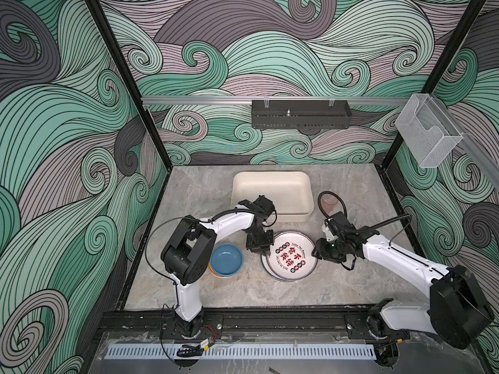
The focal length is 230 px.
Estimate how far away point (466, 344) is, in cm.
40.6
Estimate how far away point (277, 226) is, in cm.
100.8
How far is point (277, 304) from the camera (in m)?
0.798
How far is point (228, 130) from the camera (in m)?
1.131
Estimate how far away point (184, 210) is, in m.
1.058
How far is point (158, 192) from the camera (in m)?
1.185
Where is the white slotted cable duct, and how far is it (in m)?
(287, 351), 0.710 m
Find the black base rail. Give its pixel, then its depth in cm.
(119, 323), 76.2 cm
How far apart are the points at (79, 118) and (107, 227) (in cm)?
37.5
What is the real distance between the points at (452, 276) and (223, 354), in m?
0.661
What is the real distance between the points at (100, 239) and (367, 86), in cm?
117.5
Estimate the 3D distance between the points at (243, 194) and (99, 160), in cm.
58.8
